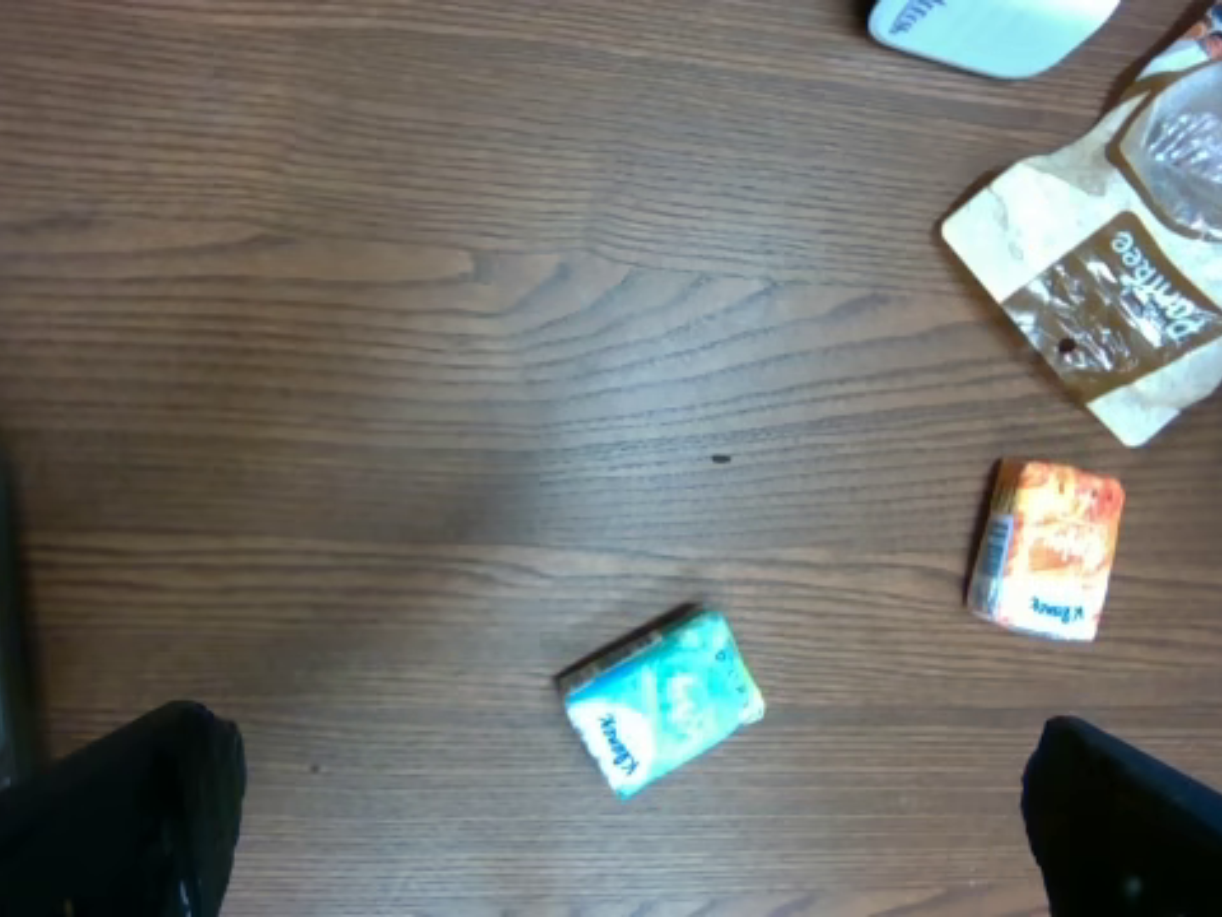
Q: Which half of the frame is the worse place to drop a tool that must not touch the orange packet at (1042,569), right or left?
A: right
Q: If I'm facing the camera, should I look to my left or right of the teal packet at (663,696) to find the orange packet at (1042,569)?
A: left
